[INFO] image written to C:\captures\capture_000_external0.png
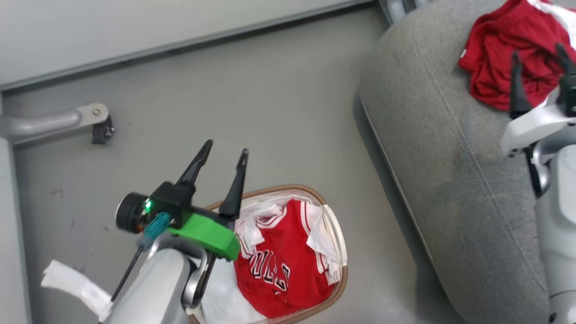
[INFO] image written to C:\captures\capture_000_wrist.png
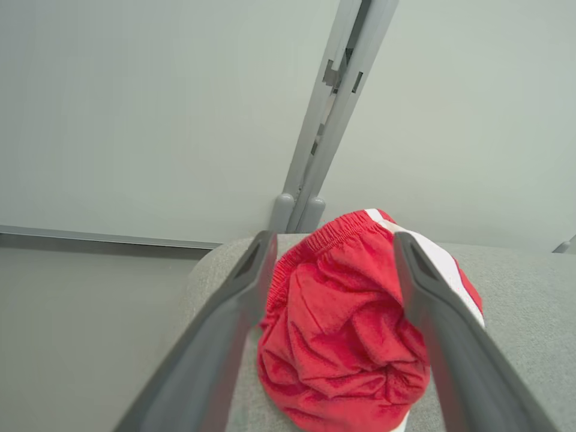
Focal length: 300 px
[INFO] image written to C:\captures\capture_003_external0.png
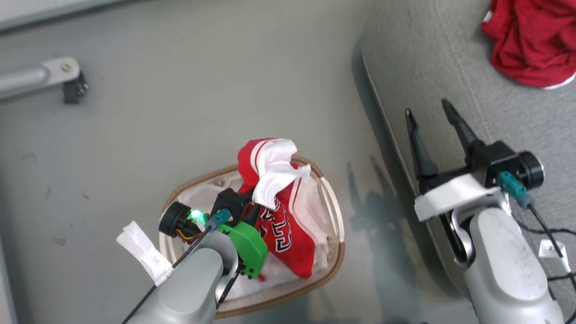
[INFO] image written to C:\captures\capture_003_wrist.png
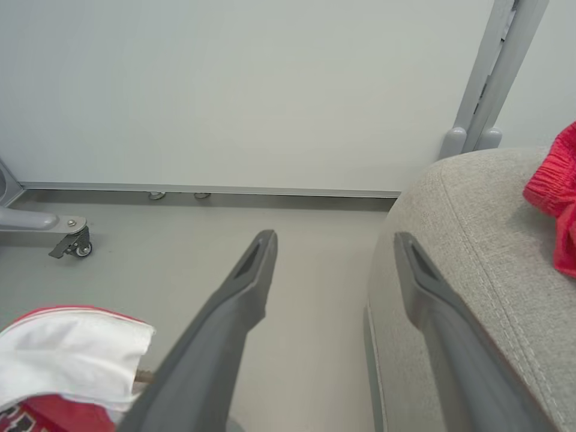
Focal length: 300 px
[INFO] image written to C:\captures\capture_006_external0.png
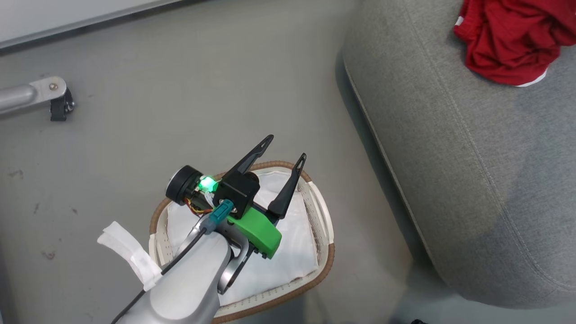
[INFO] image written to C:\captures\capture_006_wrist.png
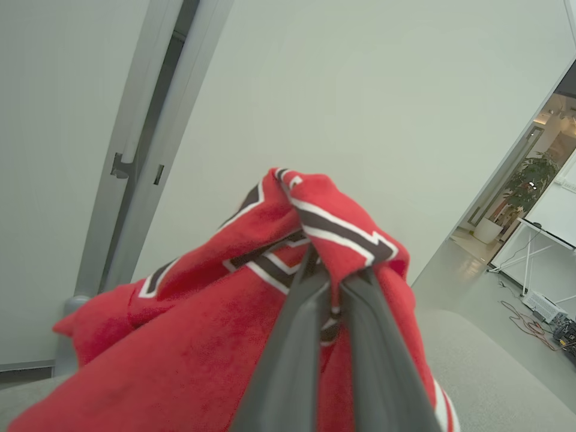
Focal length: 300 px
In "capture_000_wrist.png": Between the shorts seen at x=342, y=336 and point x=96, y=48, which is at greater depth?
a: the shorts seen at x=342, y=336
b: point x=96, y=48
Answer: b
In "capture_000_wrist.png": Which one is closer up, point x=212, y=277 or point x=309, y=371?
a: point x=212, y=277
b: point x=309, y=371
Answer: b
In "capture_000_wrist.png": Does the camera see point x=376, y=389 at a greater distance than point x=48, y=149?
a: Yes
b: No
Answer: b
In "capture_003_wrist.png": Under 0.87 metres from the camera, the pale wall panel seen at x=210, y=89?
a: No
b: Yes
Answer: b
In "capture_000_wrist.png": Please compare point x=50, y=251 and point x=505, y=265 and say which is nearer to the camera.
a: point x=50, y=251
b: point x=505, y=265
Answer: b
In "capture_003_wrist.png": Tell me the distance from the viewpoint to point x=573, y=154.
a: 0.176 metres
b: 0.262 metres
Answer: a
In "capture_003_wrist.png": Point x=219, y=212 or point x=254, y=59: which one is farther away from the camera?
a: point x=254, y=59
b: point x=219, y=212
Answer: b
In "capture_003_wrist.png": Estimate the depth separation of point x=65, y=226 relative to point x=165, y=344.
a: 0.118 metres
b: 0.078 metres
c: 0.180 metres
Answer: a
